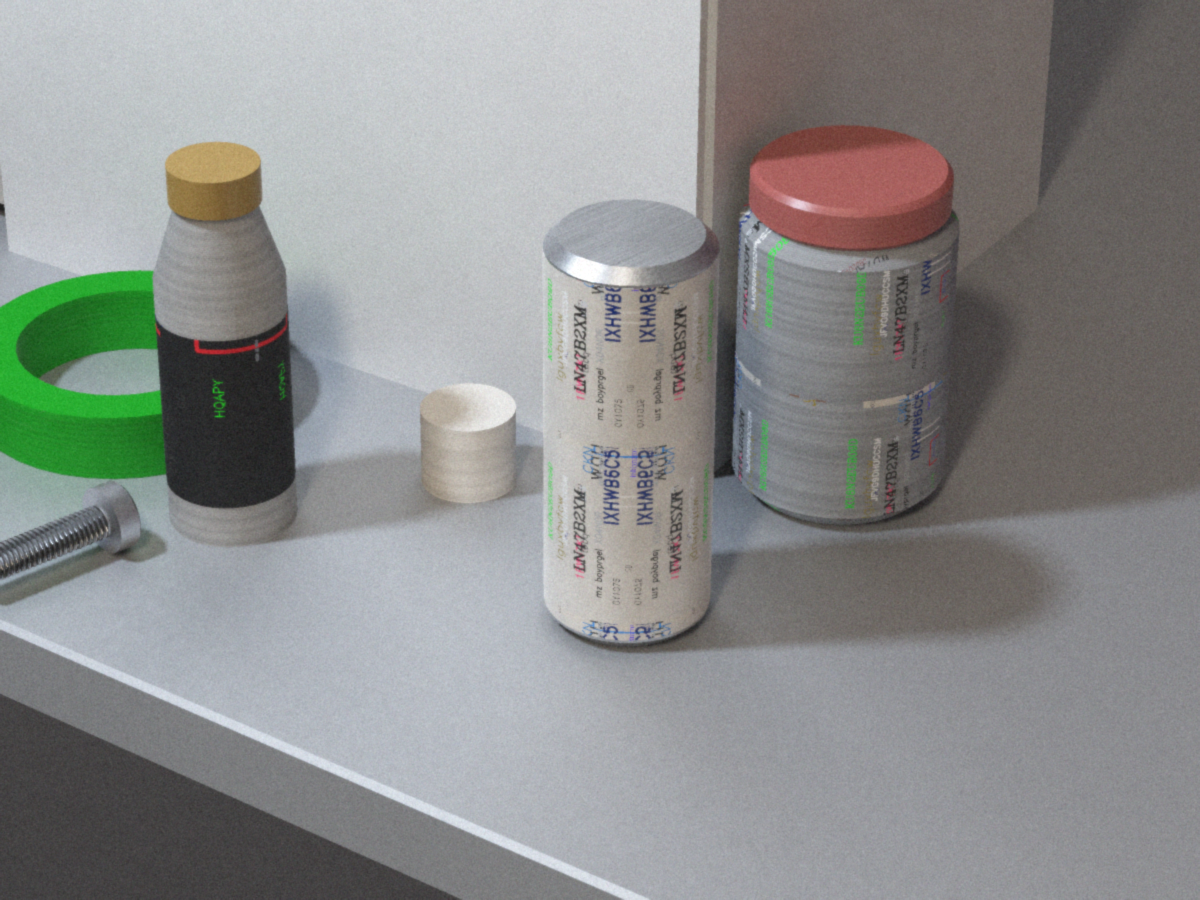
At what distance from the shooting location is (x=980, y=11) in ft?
4.013

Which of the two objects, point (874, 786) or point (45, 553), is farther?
point (45, 553)

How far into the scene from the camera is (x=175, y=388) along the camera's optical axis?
107.9 centimetres

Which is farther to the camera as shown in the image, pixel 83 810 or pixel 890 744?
pixel 83 810

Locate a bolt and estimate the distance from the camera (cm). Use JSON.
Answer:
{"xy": [76, 530], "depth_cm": 108.6}

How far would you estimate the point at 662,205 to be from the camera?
3.353ft

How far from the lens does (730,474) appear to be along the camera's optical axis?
1.146 metres

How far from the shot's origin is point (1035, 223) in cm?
131.1

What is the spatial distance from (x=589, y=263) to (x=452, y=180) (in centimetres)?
16.4

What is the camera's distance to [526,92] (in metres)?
1.107

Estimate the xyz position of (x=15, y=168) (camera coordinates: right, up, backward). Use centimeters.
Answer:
(-22.0, 10.6, -126.3)

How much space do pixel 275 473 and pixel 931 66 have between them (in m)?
0.286

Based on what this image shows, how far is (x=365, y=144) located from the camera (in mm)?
1158

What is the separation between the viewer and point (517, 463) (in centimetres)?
115.1

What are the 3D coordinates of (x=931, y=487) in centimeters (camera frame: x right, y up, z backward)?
(11.1, -1.3, -112.3)

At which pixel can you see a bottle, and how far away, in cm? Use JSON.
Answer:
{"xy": [223, 353], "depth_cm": 106.7}

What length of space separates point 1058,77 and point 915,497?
1.212 ft

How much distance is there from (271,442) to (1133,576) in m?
0.283

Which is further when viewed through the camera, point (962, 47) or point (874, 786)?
point (962, 47)
